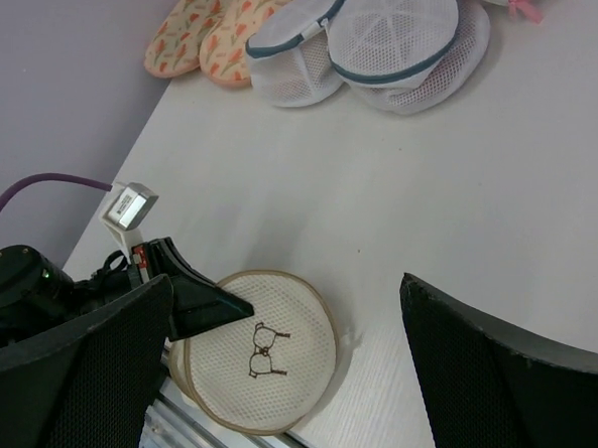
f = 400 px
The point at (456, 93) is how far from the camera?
About 47.6 cm.
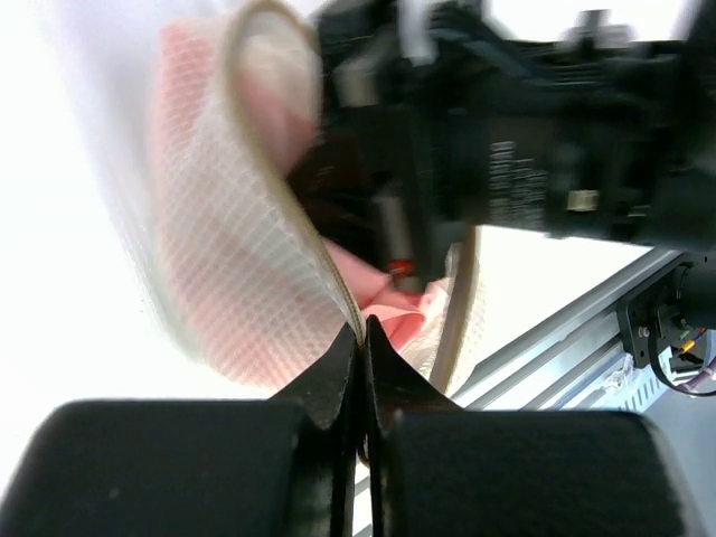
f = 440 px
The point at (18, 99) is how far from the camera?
About 18.4 cm.
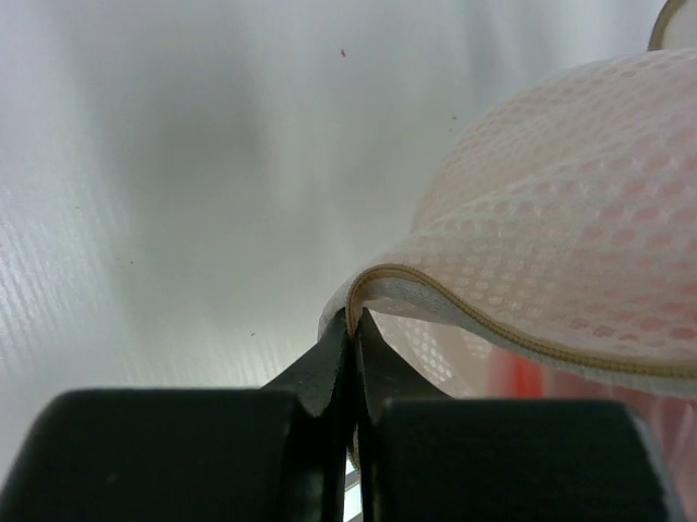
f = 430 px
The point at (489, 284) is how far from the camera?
About 12.5 cm.
